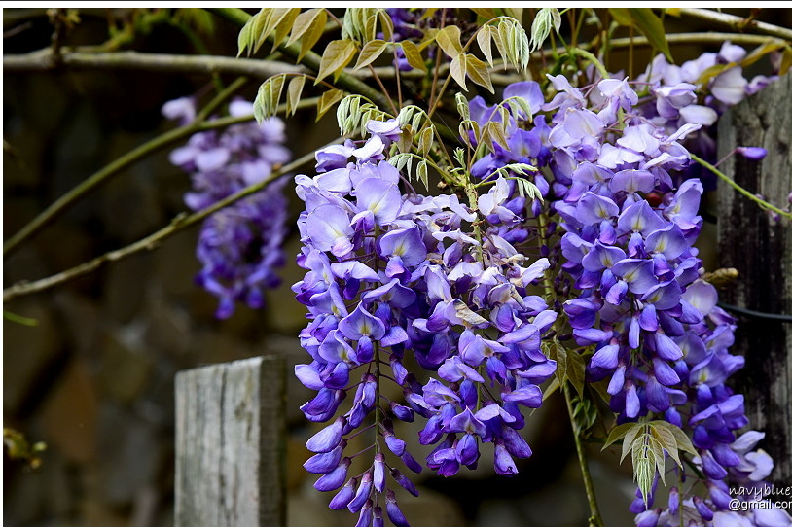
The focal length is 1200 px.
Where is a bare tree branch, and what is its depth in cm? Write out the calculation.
Location: (148, 241)
Edge pixels: (5, 302), (332, 142)
Size in the image = sqrt((332 - 5)^2 + (302 - 142)^2) = 364 px
Physical size ≈ 22.5 cm
Depth = focal length * physical size / size in the image = 1200 * 22.5 / 364 = 74.2 cm
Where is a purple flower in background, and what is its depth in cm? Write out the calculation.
Location: (244, 221)
Edge pixels: (231, 104), (250, 306)
Size in the image = sqrt((250 - 231)^2 + (306 - 104)^2) = 203 px
Physical size ≈ 14.3 cm
Depth = focal length * physical size / size in the image = 1200 * 14.3 / 203 = 84.5 cm
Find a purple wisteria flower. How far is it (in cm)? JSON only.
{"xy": [656, 306], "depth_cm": 49.2}
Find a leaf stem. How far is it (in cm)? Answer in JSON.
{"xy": [591, 488], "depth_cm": 54.5}
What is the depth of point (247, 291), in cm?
86.0
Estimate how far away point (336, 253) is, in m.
0.451
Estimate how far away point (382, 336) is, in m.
0.451
